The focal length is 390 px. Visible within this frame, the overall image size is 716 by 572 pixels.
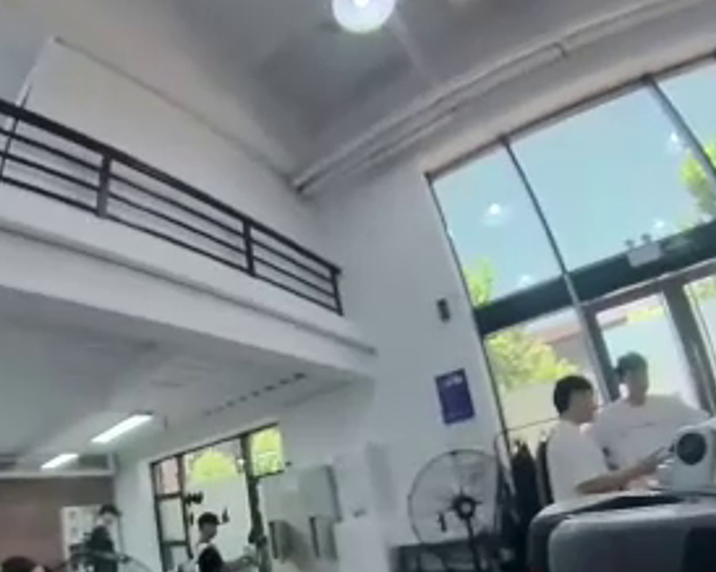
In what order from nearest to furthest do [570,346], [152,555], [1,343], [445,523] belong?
[1,343] < [445,523] < [570,346] < [152,555]

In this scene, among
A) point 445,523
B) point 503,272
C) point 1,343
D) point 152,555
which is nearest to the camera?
point 1,343

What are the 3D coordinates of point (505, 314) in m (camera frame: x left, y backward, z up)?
(-1.433, -3.851, -0.236)

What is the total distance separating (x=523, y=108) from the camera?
4219mm

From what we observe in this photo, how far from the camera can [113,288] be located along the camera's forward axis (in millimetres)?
1934

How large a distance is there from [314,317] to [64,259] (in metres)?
2.042

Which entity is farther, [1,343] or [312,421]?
[312,421]

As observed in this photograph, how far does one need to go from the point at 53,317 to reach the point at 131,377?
4.506 feet

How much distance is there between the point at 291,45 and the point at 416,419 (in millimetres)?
4150

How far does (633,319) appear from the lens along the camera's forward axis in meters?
3.303

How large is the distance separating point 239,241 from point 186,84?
1807 mm

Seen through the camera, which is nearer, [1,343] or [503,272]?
[1,343]

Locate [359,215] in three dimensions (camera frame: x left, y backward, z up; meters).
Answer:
(-0.020, -4.934, 0.847)

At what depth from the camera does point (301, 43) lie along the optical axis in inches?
168.46

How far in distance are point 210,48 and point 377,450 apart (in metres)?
4.489

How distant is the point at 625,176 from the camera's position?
147.29 inches

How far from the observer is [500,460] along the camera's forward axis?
3100mm

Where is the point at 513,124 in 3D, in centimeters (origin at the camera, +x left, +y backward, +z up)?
(-168.1, -439.3, 181.8)

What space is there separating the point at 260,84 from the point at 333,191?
5.100ft

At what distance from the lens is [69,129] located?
2.317 meters

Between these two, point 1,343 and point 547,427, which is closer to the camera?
point 1,343

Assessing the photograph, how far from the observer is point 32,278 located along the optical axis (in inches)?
61.71

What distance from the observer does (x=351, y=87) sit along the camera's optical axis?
486.5 cm
